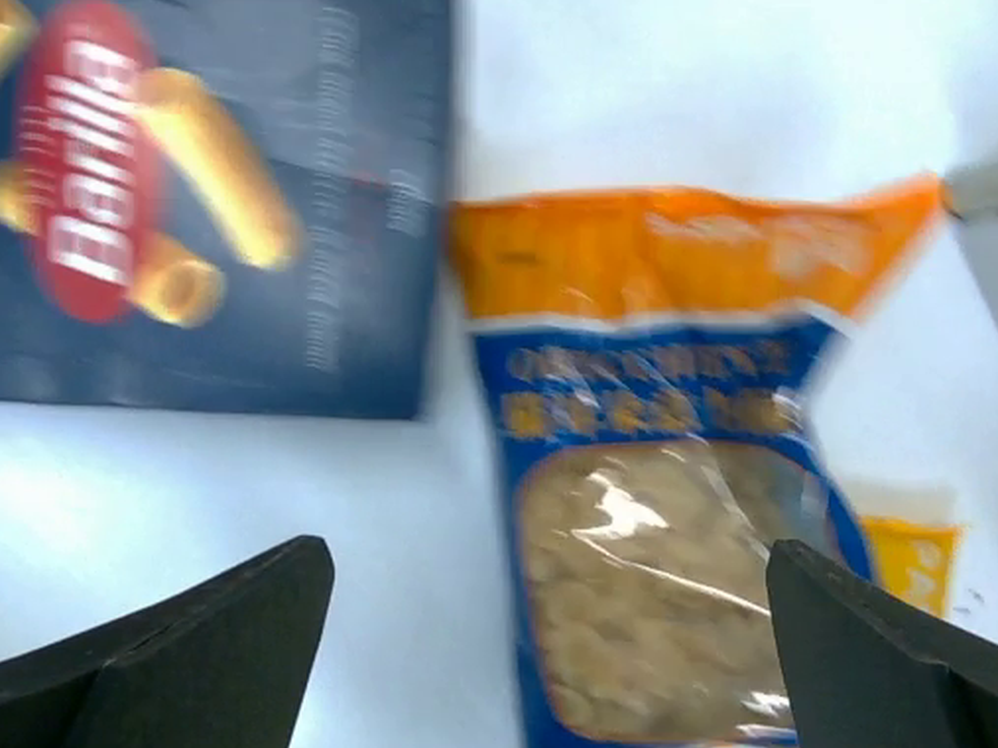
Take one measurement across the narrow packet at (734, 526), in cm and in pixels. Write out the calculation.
Physical size ~ 21.9 cm
Opposite edges: (693, 191), (762, 743)
Apparent size = sqrt((762 - 693)**2 + (743 - 191)**2) = 556 px
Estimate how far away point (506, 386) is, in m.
0.286
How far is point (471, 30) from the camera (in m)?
0.301
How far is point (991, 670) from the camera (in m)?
0.084
